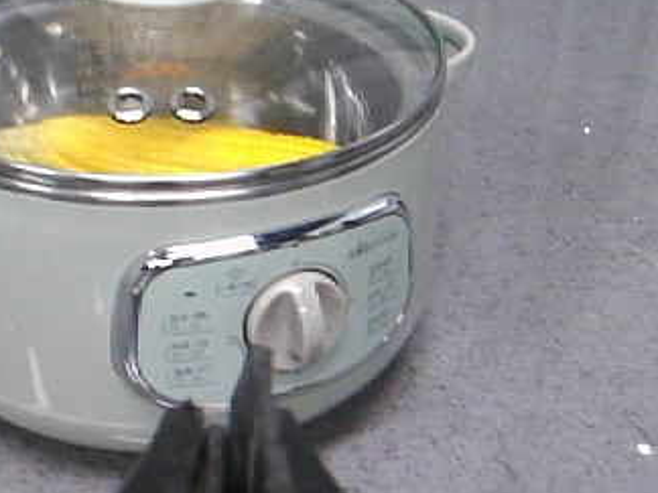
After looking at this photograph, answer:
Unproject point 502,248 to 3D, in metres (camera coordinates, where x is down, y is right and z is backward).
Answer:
(0.001, 0.094, -0.553)

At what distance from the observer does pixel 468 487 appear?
1.336 feet

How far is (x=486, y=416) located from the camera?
44.2cm

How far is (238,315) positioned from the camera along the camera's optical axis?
341 millimetres

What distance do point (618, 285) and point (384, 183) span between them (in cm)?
21.6

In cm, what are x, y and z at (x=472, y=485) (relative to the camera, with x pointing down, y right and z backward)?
(9.7, 5.7, -40.9)

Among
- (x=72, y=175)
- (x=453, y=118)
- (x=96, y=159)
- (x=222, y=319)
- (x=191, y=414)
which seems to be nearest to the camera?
(x=191, y=414)

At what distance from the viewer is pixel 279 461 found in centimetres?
10.5

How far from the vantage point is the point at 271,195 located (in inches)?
13.11

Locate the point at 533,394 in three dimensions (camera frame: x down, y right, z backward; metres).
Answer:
(0.066, 0.091, -0.456)

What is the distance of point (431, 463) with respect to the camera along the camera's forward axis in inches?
16.38

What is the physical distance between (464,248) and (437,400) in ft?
0.409

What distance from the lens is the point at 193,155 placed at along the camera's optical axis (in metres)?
0.425

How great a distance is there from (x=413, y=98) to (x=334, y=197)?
0.076 metres

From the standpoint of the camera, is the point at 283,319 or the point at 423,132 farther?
the point at 423,132

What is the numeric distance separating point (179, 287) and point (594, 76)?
0.502 m

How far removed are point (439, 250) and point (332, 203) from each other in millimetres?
209

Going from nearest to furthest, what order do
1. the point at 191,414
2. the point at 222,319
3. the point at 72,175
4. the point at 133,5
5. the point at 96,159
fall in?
the point at 191,414 < the point at 72,175 < the point at 222,319 < the point at 133,5 < the point at 96,159

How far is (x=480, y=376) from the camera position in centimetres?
46.4

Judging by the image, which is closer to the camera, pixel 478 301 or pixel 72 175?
pixel 72 175

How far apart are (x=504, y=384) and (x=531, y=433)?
3.1cm

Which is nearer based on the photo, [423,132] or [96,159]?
[423,132]

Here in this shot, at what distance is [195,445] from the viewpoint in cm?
11.1
